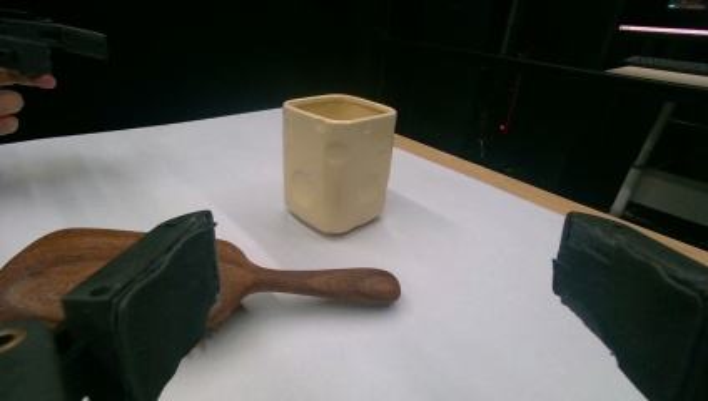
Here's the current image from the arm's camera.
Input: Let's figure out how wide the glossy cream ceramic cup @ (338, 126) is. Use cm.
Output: Something like 9.5 centimeters.
